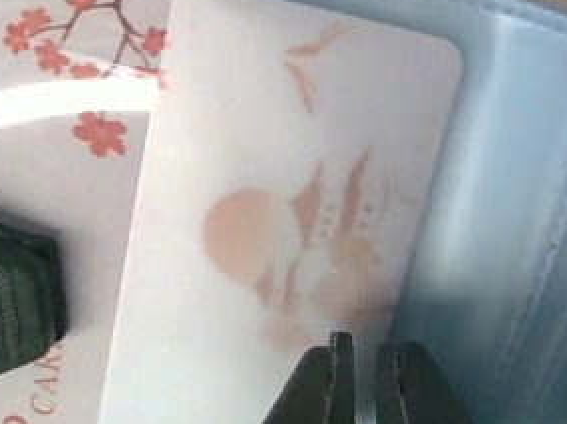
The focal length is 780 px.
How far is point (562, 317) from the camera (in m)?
0.083
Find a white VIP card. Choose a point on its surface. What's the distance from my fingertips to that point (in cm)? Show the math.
Where the fingertips would meet: at (366, 387), depth ≈ 9.6 cm
White VIP card: at (297, 124), depth ≈ 9.0 cm
Ahead = object depth - fingertip depth = 9.0 - 9.6 = -0.6 cm
Right of the fingertips ≈ -0.8 cm
Down from the fingertips ≈ -3.2 cm
Total distance = √(ahead² + right² + down²) = √((-0.6)² + (-0.8)² + (-3.2)²) = 3.4 cm
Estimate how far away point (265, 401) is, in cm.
9.6
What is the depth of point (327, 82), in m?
0.088
